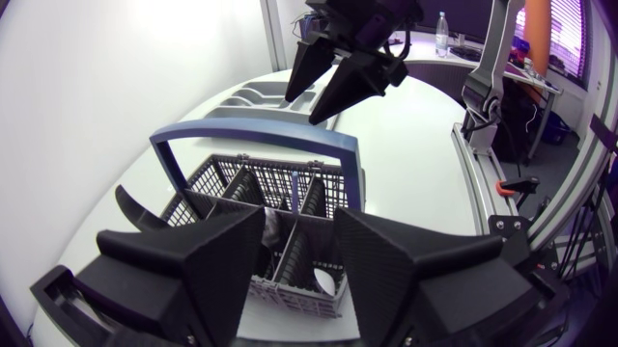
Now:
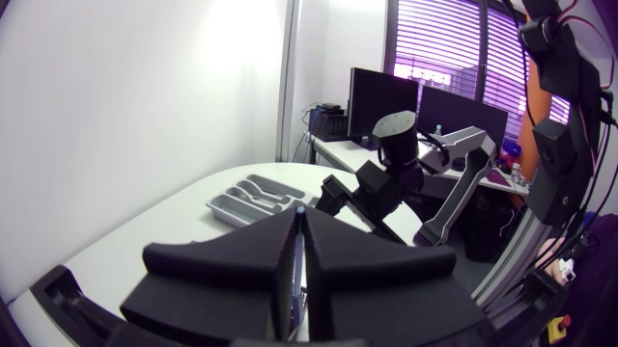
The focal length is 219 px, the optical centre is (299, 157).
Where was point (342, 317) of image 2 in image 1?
on the gripper
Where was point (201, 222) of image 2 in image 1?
[198, 146]
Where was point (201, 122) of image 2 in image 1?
[179, 47]
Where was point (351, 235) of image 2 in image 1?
on the gripper
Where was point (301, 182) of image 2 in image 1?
hidden
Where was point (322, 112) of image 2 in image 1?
[312, 18]
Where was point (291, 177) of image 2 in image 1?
hidden
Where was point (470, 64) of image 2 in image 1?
out of view
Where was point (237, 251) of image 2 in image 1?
on the gripper
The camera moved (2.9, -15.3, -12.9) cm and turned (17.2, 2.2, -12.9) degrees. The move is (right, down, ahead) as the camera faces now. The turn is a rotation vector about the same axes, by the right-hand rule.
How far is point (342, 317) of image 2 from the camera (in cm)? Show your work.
In image 1: it moves with the camera, so can't triangulate
Depth by eye ≈ 3.2 cm
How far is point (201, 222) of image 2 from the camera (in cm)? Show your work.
In image 1: (198, 146)
Lens distortion: too large to triangulate
Depth by eye ≈ 67.2 cm
